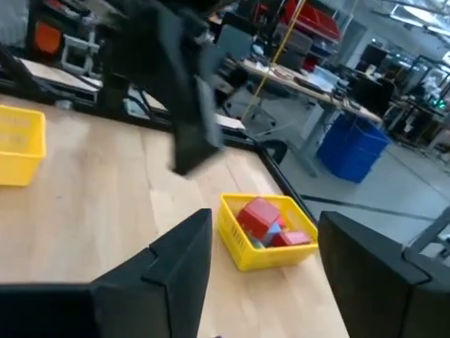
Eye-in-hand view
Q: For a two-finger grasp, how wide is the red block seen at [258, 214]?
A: about 4.3 centimetres
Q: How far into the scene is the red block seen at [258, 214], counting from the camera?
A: about 42.6 centimetres
